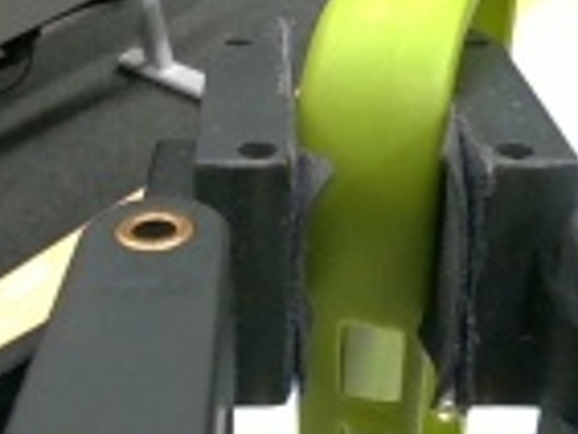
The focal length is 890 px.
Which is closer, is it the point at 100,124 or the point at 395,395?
the point at 395,395

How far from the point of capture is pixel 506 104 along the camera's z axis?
0.094 meters

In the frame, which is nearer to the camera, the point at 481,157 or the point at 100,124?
the point at 481,157

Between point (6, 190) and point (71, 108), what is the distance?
0.997 ft

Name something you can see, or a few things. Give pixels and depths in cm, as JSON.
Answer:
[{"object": "case", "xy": [403, 149], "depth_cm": 9.2}]

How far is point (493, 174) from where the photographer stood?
8.2 centimetres

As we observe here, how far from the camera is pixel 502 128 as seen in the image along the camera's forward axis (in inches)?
3.50

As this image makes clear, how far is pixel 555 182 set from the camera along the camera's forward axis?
8.3 cm

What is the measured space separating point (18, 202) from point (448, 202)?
1.716 m

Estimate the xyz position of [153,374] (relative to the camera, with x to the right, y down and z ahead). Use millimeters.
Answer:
(-9, 11, 62)

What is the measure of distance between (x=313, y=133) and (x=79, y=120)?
191.1 centimetres

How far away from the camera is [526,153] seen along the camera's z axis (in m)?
0.085

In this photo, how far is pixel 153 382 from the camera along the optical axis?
0.062 m

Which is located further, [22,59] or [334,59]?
[22,59]

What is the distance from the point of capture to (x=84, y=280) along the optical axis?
2.81 inches

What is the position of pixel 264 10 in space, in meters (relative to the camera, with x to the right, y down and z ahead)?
(-0.062, -0.524, 2.213)

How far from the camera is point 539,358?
9.0cm
